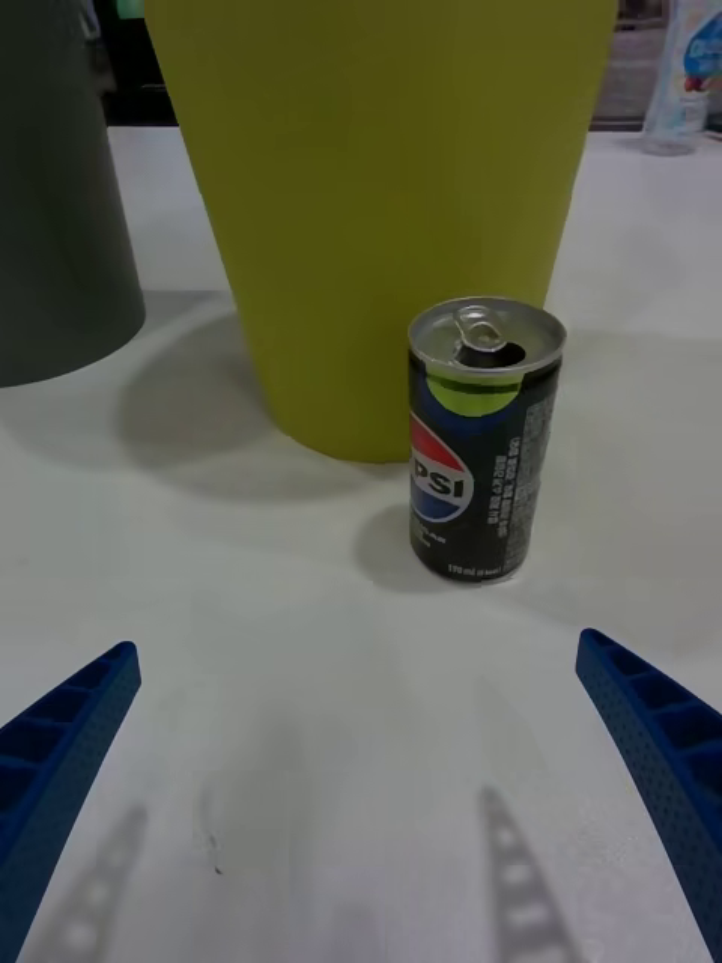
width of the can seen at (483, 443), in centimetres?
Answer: The can seen at (483, 443): about 4.8 cm.
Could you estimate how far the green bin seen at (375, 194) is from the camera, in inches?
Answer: 8.3 in.
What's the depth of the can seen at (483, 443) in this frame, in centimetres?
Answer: The can seen at (483, 443) sits about 19.5 cm away.
